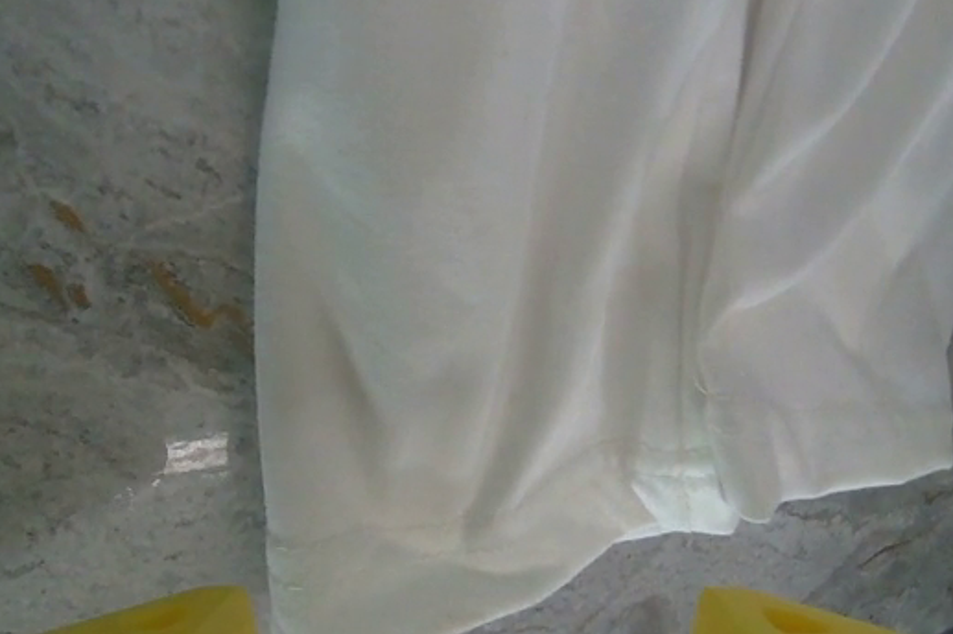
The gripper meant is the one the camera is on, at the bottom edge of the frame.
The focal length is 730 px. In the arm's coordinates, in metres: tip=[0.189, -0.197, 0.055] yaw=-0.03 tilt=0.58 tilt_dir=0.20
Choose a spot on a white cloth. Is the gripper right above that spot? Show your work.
White cloth: at (623, 188)
Where the gripper would land: (356, 505)
Gap right in the image: about 0.053 m
Gap up in the image: about 0.050 m
Image right, in the arm's axes = (cos(yaw), sin(yaw)) = (cos(-0.03), sin(-0.03)) = (1.000, -0.030)
Image up, in the arm's axes = (-sin(yaw), cos(yaw)) = (0.030, 1.000)
Move = gap right * image right + gap up * image up = 0.053 * (1.000, -0.030) + 0.050 * (0.030, 1.000) = (0.054, 0.048) m
Goal = tip + move = (0.189, -0.197) + (0.054, 0.048) = (0.243, -0.149) m
Distance to move = sqrt(0.054^2 + 0.048^2) = 0.072 m
Lined up (within 0.02 m)? 0.072 >= 0.02, so no
